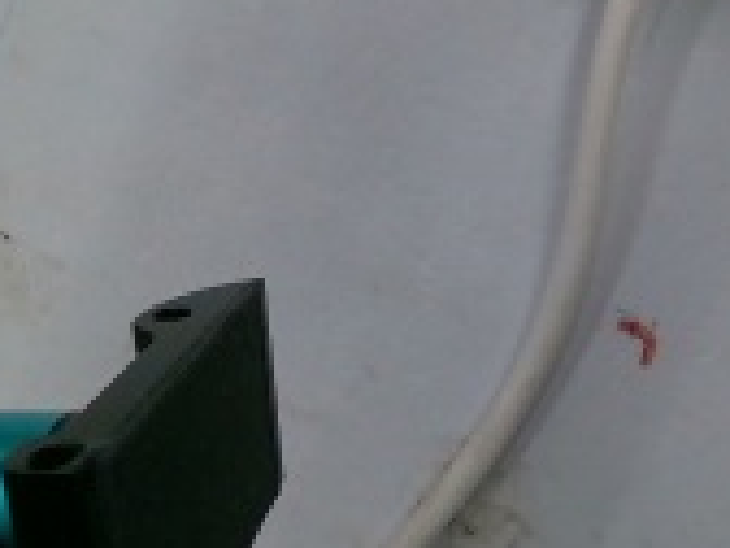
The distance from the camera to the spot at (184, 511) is 88 mm.
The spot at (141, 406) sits 82 mm from the camera.
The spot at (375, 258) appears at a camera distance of 206 mm.
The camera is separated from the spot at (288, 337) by 211 mm.
